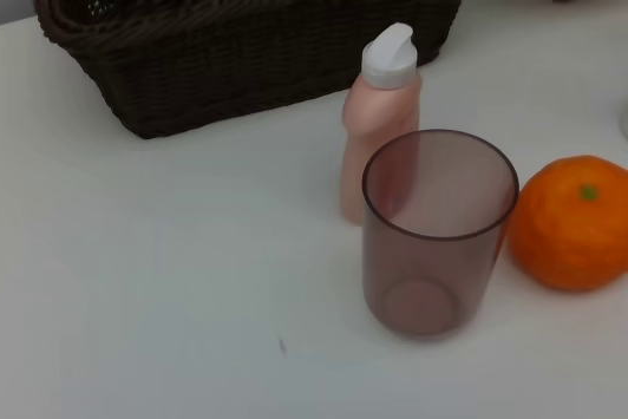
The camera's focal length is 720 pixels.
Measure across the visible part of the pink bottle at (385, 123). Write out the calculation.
True size ≈ 4.5 cm
Endpoints: (343, 122), (418, 125)
Size in pixels = √((418 - 343)² + (125 - 122)²) = 75 px
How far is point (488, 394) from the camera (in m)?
0.380
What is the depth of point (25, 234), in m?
0.461
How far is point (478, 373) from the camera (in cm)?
38.7
